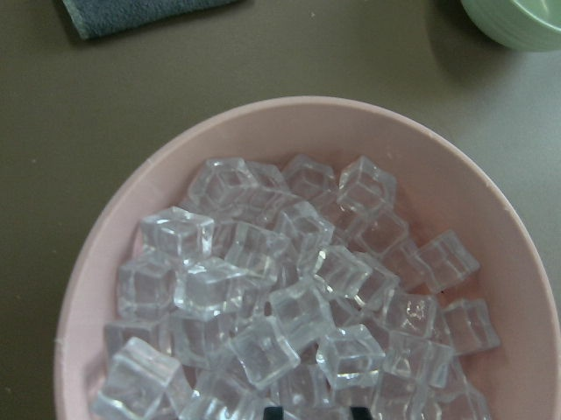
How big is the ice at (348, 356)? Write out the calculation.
Real size: about 3.1 cm
Opposite edges: (317, 360), (383, 352)
Apparent size = sqrt((383 - 317)^2 + (360 - 352)^2) = 66 px
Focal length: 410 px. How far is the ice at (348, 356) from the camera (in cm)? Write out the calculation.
Distance = focal length * real size / apparent size = 410 * 3.1 / 66 = 19.3 cm
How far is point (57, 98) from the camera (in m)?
0.25
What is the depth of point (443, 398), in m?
0.19
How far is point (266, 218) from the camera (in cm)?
20.6
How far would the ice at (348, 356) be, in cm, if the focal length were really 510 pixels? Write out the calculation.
Distance = focal length * real size / apparent size = 510 * 3.1 / 66 = 24.0 cm
